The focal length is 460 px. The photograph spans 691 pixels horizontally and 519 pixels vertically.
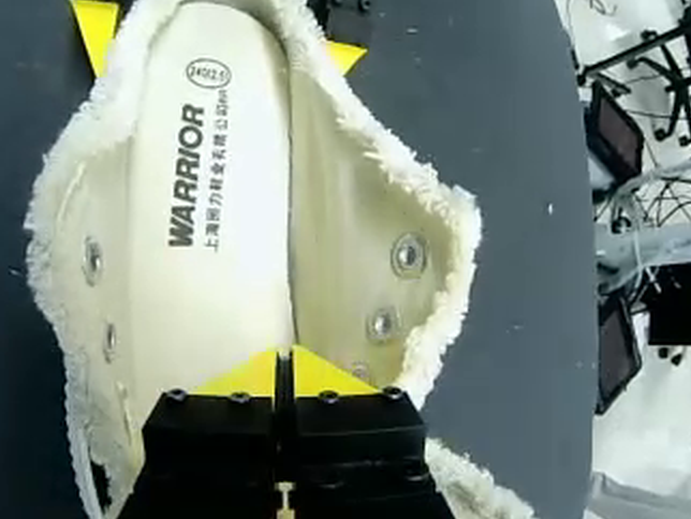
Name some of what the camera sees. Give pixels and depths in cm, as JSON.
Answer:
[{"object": "pale insole", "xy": [230, 187], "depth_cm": 15.6}]

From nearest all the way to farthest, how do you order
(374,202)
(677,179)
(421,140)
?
1. (374,202)
2. (421,140)
3. (677,179)

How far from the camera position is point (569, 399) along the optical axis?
0.885 feet

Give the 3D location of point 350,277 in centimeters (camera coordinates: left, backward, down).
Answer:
(-0.2, -12.9, 0.5)

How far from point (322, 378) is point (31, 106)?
15.2cm

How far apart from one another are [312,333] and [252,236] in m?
0.04

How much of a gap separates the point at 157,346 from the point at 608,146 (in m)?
1.15

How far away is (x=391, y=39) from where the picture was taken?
0.707ft

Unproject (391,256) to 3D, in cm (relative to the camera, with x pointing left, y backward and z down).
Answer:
(-1.2, -11.3, -0.1)

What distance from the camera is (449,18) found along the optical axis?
236 mm

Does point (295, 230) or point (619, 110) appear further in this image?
point (619, 110)

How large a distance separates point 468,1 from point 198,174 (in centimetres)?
20.8

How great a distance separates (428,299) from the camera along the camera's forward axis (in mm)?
102

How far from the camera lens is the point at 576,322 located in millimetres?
272

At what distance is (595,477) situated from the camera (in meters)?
1.48

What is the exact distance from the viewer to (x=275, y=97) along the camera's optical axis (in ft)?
0.54

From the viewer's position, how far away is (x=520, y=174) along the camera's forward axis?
0.25 meters

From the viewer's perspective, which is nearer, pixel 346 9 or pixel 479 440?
pixel 346 9
